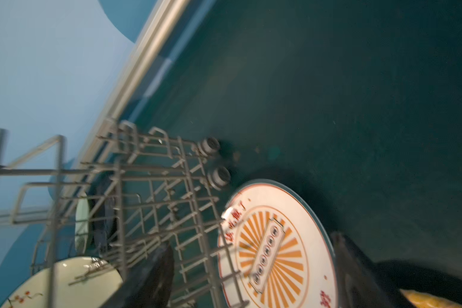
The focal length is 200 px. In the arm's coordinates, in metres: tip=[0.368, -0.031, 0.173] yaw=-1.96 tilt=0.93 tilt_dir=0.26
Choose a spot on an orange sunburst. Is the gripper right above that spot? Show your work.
Orange sunburst: pixel (273, 256)
Where the gripper would land: (338, 213)
Gap right in the picture ~ -0.075 m
Gap up in the picture ~ -0.049 m
Picture right, in the arm's axes = (cos(yaw), sin(yaw)) = (cos(-1.96), sin(-1.96)) = (-0.379, -0.925)
Picture up, in the arm's axes = (-sin(yaw), cos(yaw)) = (0.925, -0.379)
Move = gap right * picture right + gap up * picture up = -0.075 * (-0.379, -0.925) + (-0.049) * (0.925, -0.379) = (-0.017, 0.088) m
Target = tip + move = (0.368, -0.031) + (-0.017, 0.088) = (0.351, 0.057) m
Length of the move = sqrt((-0.017)**2 + 0.088**2) = 0.090 m
Lined up (within 0.02 m)? 0.090 >= 0.02, so no
